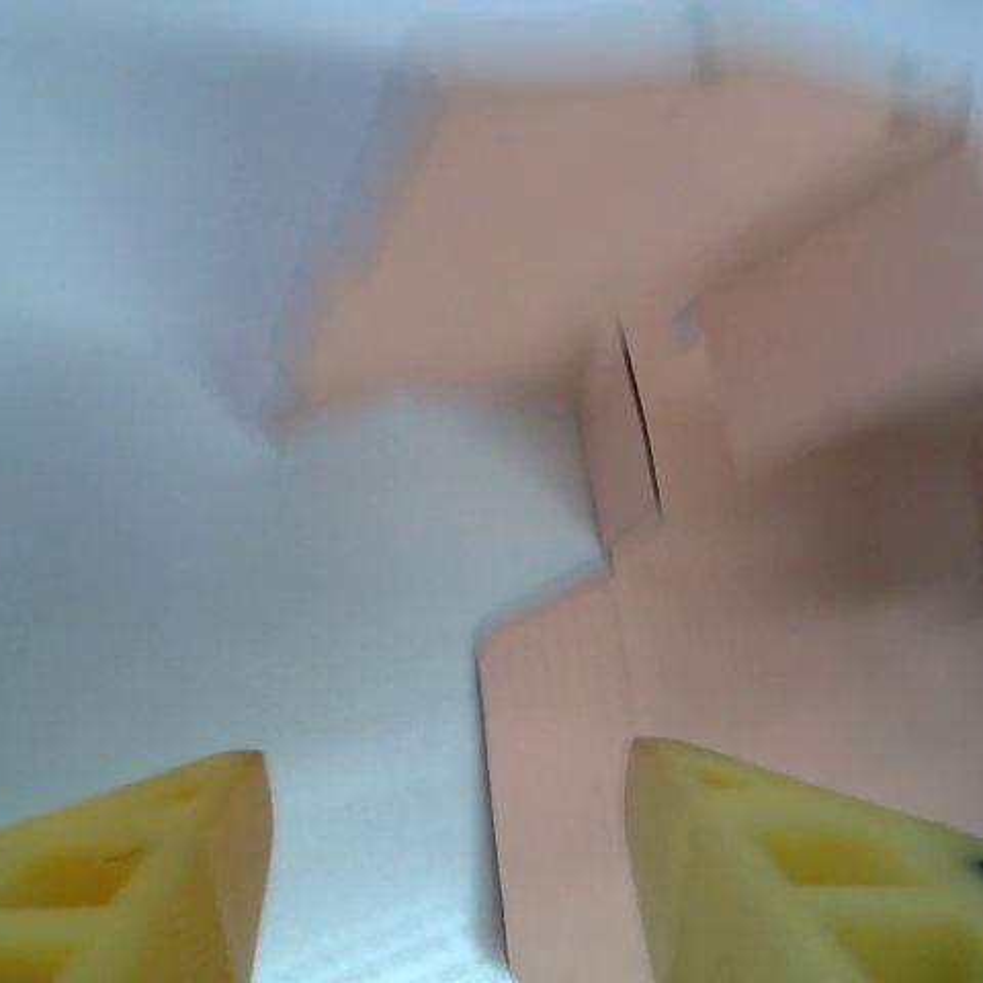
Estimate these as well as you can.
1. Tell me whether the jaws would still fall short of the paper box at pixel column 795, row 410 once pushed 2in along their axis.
Yes
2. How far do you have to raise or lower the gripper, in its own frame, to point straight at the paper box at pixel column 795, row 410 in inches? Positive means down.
-0.7
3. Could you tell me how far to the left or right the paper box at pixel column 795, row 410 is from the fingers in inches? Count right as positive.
+2.7
